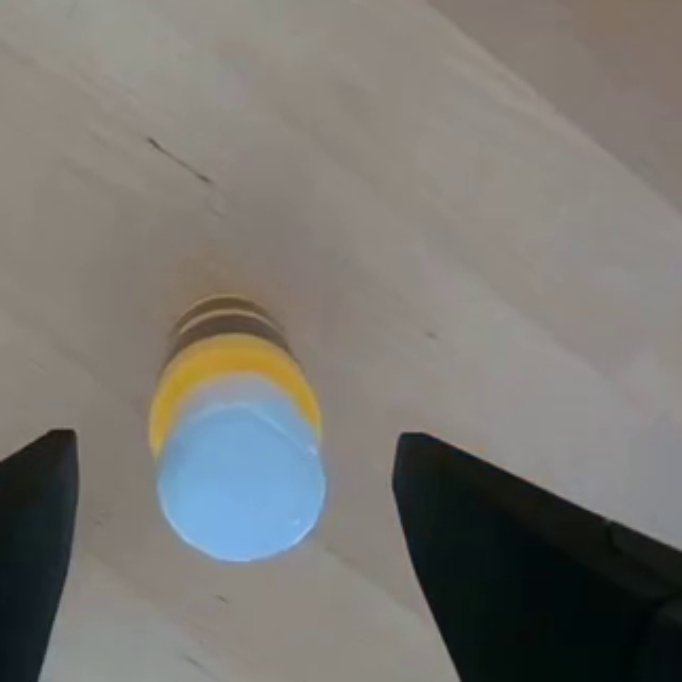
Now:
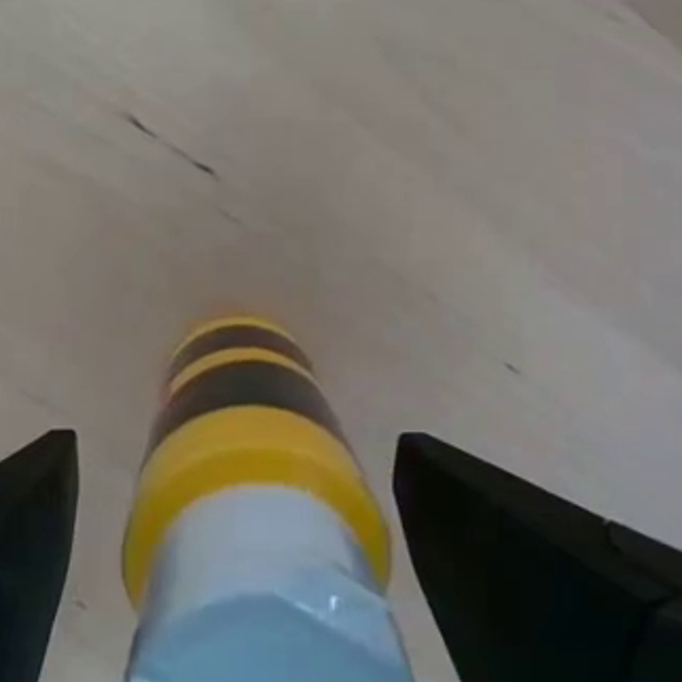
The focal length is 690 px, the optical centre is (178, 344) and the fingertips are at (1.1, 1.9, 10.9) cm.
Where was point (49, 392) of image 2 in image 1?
[79, 352]
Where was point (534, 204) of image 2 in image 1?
[445, 208]
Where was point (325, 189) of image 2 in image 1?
[294, 196]
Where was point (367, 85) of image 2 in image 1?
[324, 118]
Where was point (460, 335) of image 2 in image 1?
[394, 309]
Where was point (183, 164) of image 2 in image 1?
[188, 175]
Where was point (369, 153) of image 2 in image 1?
[326, 168]
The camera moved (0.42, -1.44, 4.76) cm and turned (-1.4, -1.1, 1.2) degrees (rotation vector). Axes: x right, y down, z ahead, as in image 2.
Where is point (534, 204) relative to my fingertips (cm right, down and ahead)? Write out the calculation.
Same point in image 1: (445, 208)
Lens distortion: small
Without the rotation = (445, 208) rotated by (1.4, 1.1, -1.2) degrees = (459, 183)
Parallax in x = 459 − 534 = -75 px
Pixels from centre = 459 − 178 = 281 px
Depth = (focal length × move right − pixels from centre × move ahead) / parallax = (690 × 0.42 − 281 × 4.76) / (-75) = (289.8 − 1337.56) / (-75) = -1047.76 / (-75) = 14.0 cm
Right of the camera = (x − centre x) × depth / focal length = (534 − 178) × 14.0 / 690 = 7.2 cm
Down from the camera = (y − centre y) × depth / focal length = (204 − 344) × 14.0 / 690 = -2.8 cm
Offset = (right, down, depth) − fingertips = (7.2, -2.8, 14.0) − (1.1, 1.9, 10.9) = (6.1, -4.7, 3.1) cm
If I closed now, would that point be between the fingertips? no
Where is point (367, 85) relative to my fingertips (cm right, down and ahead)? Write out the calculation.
Same point in image 1: (324, 118)
Lens distortion: small
Without the rotation = (324, 118) rotated by (1.4, 1.1, -1.2) degrees = (334, 95)
Parallax in x = 334 − 367 = -33 px
Pixels from centre = 334 − 178 = 156 px
Depth = (focal length × move right − pixels from centre × move ahead) / parallax = (690 × 0.42 − 156 × 4.76) / (-33) = (289.8 − 742.56) / (-33) = -452.76 / (-33) = 13.7 cm
Right of the camera = (x − centre x) × depth / focal length = (367 − 178) × 13.7 / 690 = 3.8 cm
Down from the camera = (y − centre y) × depth / focal length = (85 − 344) × 13.7 / 690 = -5.1 cm
Offset = (right, down, depth) − fingertips = (3.8, -5.1, 13.7) − (1.1, 1.9, 10.9) = (2.7, -7.0, 2.8) cm
If I closed now, would that point be between the fingertips? no
